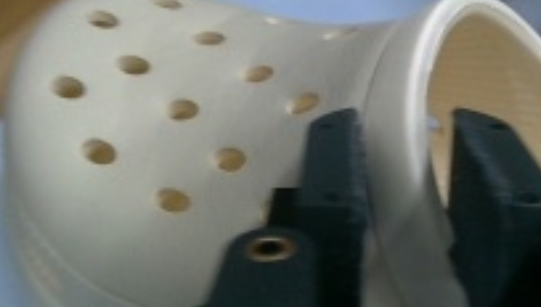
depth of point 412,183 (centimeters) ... 9
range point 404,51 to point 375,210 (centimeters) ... 3
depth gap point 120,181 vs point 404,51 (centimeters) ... 3
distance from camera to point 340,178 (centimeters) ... 8
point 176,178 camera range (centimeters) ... 13
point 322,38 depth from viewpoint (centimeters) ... 16
